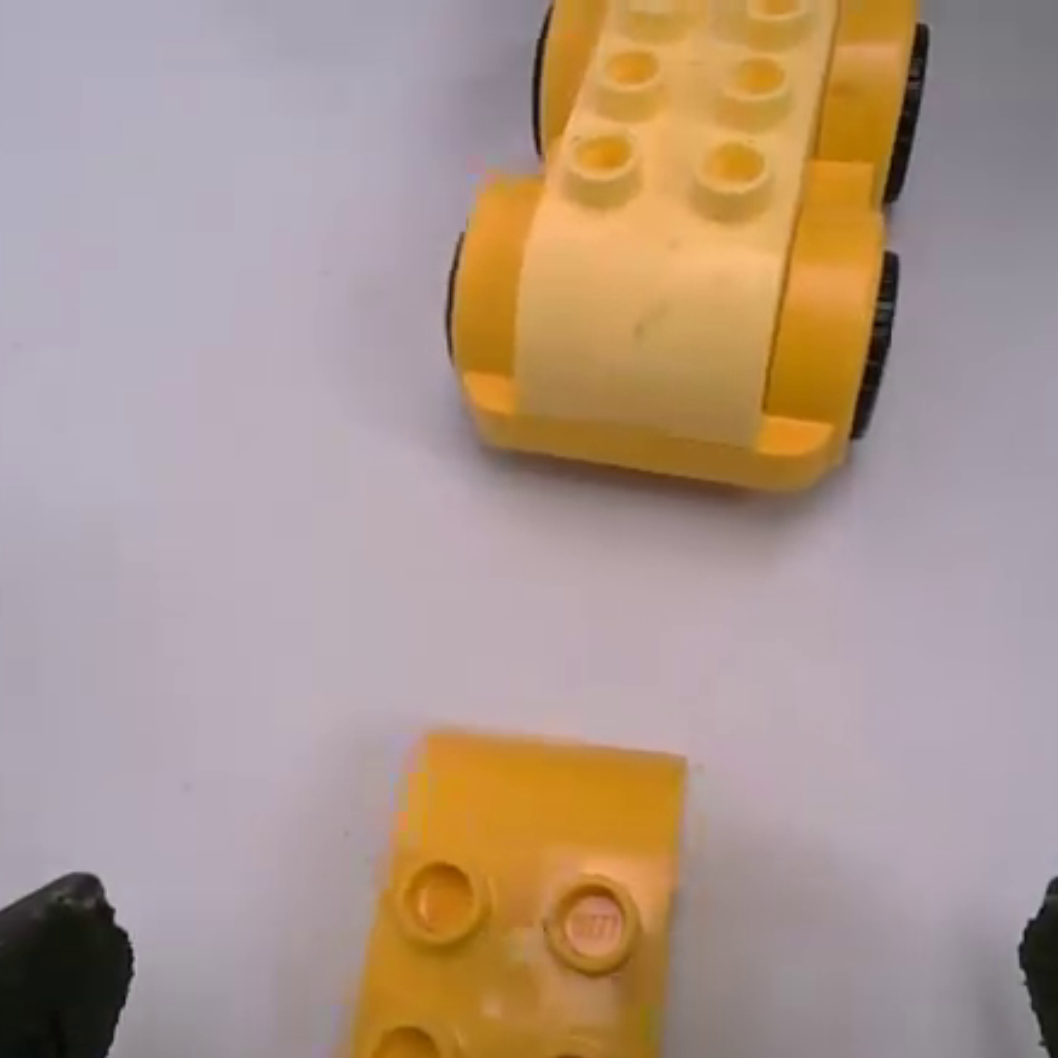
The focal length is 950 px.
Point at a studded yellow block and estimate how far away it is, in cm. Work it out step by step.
Position in the image: (513, 984)
Edge pixels: (369, 944), (665, 972)
Size in pixels = sqrt((665 - 369)**2 + (972 - 944)**2) = 297 px
Physical size ~ 3.1 cm
Distance = focal length * physical size / size in pixels = 950 * 3.1 / 297 = 9.9 cm
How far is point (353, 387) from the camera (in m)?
0.157
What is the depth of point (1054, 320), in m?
0.150
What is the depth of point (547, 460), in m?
0.147
